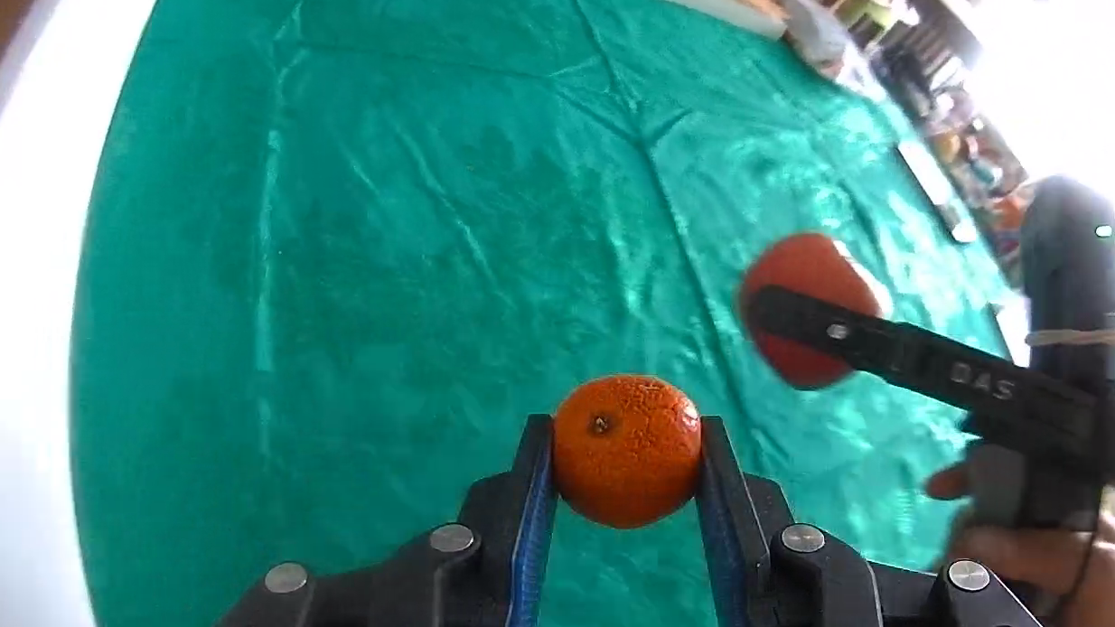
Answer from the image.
To grasp the mandarin at (627, 451), the gripper must open about 30 mm.
